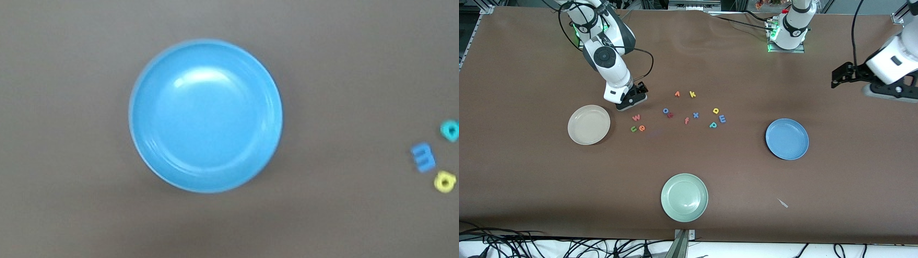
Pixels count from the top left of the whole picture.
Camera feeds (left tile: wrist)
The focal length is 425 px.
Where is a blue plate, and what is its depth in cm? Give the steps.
Position in the image: (206, 116)
Edges: (171, 47), (240, 185)
Apparent size = √((240 - 171)² + (185 - 47)²) = 154 px
True size ≈ 20.1 cm
Depth = focal length × true size / apparent size = 425 × 20.1 / 154 = 55.5 cm
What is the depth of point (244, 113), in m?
0.566
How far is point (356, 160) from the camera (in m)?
0.589
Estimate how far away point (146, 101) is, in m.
0.555
